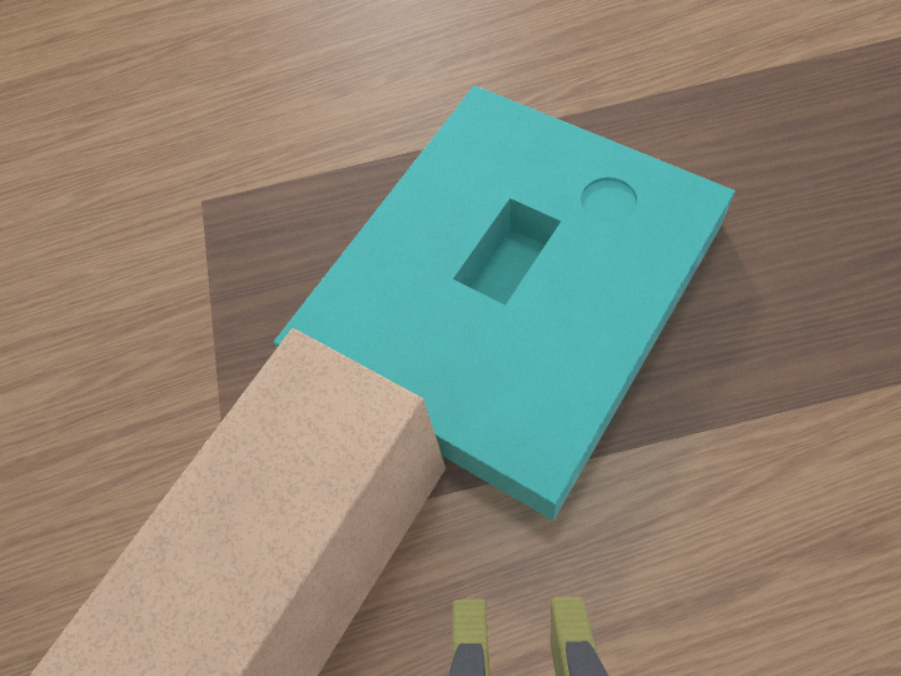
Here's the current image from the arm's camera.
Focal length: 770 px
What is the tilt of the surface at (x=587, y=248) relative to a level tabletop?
roughly 0°
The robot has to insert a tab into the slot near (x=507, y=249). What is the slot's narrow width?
roughly 0.04 m
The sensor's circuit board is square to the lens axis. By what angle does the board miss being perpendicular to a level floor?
roughly 63°
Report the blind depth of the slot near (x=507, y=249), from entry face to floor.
roughly 0.03 m
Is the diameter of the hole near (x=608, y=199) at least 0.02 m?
yes
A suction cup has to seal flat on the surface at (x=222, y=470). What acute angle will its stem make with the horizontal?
roughly 90°
